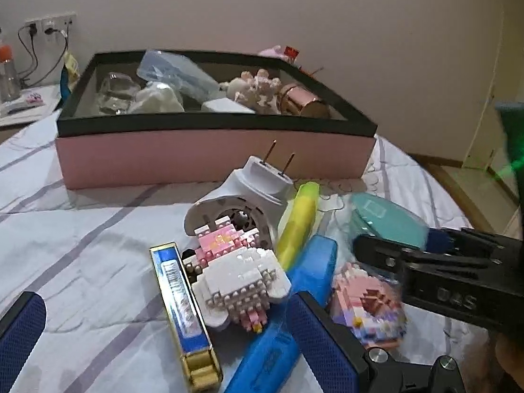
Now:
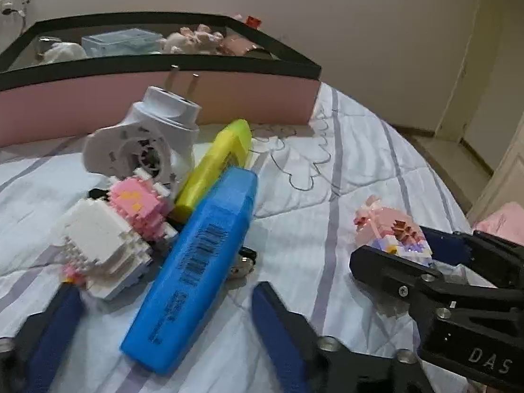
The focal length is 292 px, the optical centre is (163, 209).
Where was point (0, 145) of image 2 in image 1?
[75, 188]
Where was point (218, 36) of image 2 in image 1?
[276, 82]
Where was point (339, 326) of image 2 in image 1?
hidden
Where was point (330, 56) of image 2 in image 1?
[362, 86]
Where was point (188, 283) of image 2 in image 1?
[282, 341]
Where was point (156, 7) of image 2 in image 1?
[197, 35]
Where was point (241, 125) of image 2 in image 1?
[314, 188]
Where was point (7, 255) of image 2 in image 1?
[105, 309]
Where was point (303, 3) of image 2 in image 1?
[339, 33]
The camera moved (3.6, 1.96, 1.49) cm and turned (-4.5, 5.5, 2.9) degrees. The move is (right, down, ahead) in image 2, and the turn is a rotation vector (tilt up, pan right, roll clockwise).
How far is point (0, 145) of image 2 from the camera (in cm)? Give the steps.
In image 1: (75, 188)
Lens distortion: too large to triangulate
Estimated depth ≈ 19.7 cm
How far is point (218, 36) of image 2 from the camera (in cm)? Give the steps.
In image 1: (276, 82)
Lens distortion: too large to triangulate
Estimated depth ≈ 30.6 cm
